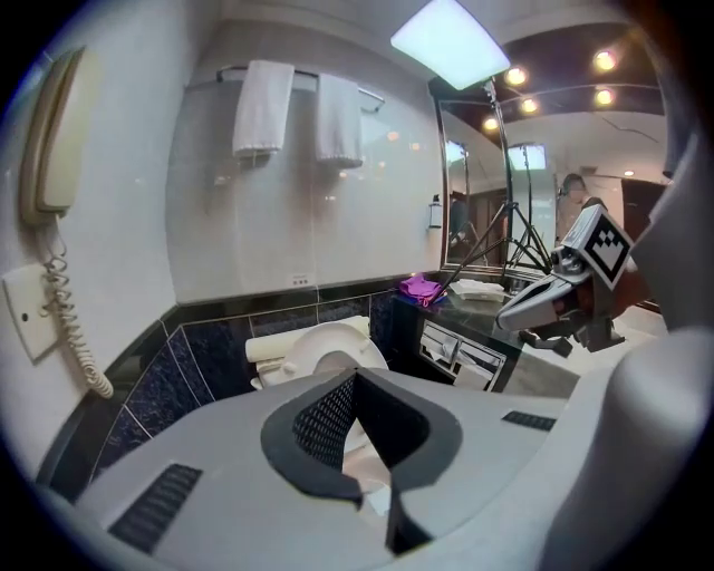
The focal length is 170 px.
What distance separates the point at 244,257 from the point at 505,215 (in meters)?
0.994

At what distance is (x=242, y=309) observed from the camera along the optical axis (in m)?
0.476

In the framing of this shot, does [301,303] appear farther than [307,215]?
Yes

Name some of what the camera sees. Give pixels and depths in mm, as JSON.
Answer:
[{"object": "seat", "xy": [325, 352], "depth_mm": 416}]

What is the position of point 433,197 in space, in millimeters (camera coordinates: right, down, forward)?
(388, -417, 727)

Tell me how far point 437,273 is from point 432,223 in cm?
29.9

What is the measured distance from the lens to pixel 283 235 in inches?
19.41

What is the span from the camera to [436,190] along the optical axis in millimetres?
768

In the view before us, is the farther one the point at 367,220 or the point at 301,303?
the point at 367,220

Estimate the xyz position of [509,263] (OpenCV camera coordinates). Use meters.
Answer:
(0.856, -0.107, 0.732)

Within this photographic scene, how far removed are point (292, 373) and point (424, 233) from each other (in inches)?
31.40

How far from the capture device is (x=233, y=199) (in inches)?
15.64

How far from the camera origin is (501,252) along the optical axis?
2.323ft

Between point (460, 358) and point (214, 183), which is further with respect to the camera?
point (460, 358)

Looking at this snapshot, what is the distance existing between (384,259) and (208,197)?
0.654m

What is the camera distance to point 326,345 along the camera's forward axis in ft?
1.418

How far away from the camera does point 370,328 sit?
745mm

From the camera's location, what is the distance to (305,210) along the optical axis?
505mm
